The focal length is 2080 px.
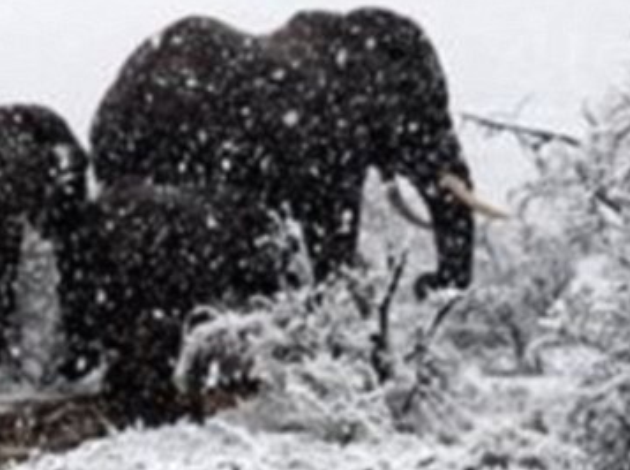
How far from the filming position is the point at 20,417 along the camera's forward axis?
17515 millimetres

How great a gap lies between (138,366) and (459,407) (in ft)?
8.67

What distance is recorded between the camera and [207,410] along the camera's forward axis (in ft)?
54.9

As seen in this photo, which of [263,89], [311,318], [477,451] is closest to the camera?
[477,451]

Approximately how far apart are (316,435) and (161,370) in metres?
2.02

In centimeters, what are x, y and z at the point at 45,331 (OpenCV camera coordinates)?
(-292, 104, 2249)

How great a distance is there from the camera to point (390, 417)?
48.9 feet

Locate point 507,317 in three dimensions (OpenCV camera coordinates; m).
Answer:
(2.06, 0.88, 22.43)

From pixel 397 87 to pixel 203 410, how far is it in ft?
14.8

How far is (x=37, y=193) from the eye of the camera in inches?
719

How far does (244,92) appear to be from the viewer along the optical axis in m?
18.7

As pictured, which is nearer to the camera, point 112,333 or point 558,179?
point 558,179

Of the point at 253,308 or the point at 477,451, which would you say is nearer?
the point at 477,451

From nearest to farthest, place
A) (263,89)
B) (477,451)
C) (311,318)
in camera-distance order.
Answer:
(477,451) → (311,318) → (263,89)

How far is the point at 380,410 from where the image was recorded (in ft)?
48.2

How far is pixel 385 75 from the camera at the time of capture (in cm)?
1950

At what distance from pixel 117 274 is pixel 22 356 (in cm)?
585

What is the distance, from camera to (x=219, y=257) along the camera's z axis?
16.8 meters

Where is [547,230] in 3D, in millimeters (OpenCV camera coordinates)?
(2498, -48, 22426)

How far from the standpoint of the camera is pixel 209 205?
55.7ft

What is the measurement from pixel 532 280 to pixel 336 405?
7743mm

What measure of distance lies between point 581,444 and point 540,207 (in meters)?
6.51

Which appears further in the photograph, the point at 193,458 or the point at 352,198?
the point at 352,198
